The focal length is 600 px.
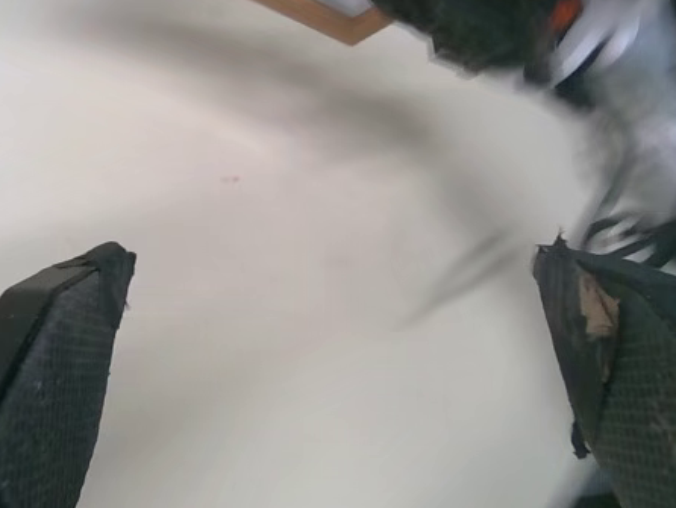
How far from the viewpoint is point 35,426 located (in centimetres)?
6.5

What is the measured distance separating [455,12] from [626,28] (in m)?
0.07

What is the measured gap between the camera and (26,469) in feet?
0.21

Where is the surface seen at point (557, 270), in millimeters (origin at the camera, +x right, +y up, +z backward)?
(35, -3, -99)

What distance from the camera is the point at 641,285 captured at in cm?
7.9

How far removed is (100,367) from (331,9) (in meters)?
0.24

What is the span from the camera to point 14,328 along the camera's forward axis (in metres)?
0.07

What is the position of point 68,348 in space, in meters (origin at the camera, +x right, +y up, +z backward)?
(-0.035, -0.012, -0.075)

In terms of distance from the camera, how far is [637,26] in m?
0.24

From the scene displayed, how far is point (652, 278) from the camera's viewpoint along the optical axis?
0.272 ft

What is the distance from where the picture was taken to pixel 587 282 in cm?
8.8

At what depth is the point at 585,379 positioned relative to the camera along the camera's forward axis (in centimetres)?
9.0

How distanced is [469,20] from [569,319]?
167mm

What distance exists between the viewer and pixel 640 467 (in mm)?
79

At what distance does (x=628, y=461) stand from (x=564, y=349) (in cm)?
2.0

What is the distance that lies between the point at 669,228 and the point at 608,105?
84 mm

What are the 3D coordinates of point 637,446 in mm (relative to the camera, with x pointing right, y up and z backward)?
(37, -24, -79)

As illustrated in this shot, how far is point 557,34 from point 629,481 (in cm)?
20.1
